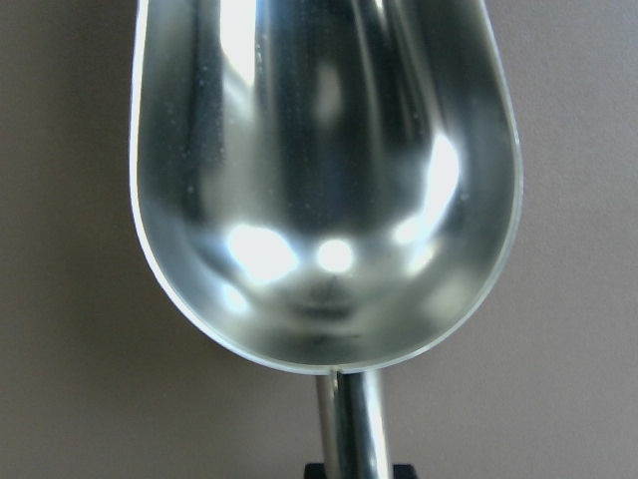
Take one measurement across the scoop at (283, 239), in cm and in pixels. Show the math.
True size ≈ 10.2 cm
Opposite edges: (140, 239), (511, 239)
Size in pixels = 511 − 140 = 371 px
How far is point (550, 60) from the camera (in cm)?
15.2
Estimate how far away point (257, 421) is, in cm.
17.0
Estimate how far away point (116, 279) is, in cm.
15.7
